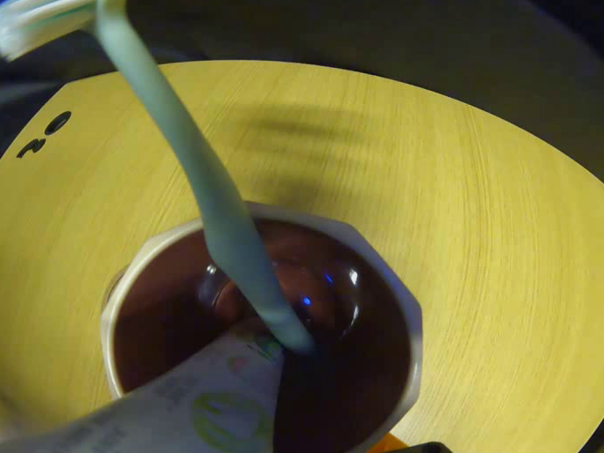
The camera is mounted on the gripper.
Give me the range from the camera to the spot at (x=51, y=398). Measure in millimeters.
About 140 millimeters
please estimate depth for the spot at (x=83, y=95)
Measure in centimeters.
About 31.6 centimeters
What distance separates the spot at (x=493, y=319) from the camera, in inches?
About 7.1 inches
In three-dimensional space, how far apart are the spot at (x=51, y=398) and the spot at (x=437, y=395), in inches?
About 13.8 inches
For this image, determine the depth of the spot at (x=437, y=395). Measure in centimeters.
About 15.8 centimeters
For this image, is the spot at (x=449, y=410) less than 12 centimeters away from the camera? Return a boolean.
False
